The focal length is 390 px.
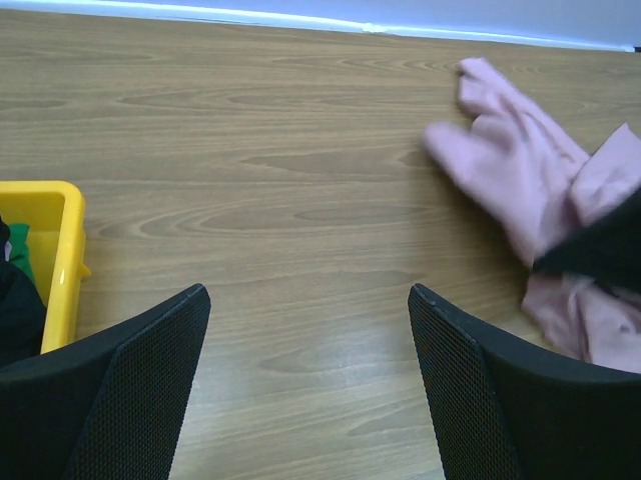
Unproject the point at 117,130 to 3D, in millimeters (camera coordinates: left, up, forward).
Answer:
(222, 124, 420)

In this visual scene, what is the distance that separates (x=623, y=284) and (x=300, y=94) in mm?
397

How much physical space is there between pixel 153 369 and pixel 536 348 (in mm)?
95

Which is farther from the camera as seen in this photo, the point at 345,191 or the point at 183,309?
the point at 345,191

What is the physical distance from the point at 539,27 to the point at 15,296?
809 mm

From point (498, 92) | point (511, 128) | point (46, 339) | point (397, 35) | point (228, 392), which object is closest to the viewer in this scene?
point (46, 339)

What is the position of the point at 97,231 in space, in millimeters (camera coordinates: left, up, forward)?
(212, 13, 366)

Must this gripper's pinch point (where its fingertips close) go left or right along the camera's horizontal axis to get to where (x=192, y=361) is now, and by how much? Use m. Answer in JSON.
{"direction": "left", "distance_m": 0.038}

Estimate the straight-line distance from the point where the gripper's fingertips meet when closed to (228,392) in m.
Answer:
0.218

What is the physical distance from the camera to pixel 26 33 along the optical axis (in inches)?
17.93

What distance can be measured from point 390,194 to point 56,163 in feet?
1.151

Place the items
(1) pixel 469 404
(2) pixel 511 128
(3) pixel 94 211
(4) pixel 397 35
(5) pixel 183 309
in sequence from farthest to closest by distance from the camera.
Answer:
(4) pixel 397 35
(2) pixel 511 128
(3) pixel 94 211
(5) pixel 183 309
(1) pixel 469 404

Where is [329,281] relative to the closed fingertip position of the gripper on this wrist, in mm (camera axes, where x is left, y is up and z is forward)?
(-12, -18, 240)

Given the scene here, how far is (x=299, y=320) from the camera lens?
36.6 cm

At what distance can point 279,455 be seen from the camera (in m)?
0.313

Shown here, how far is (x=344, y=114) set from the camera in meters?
0.496

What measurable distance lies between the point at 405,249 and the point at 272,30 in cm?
36.3

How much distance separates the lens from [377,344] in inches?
14.55

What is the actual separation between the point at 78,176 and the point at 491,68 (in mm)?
555

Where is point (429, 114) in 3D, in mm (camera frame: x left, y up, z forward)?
(-143, 176, 527)

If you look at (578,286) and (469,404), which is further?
(578,286)

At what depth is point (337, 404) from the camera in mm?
339

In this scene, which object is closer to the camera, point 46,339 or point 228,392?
point 46,339

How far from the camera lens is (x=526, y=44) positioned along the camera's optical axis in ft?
2.142

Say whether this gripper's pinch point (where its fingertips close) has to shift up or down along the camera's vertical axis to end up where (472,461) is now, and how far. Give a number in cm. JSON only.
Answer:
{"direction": "down", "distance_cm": 3.1}

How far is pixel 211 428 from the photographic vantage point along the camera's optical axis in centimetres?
31.2

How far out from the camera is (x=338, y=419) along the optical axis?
0.334m
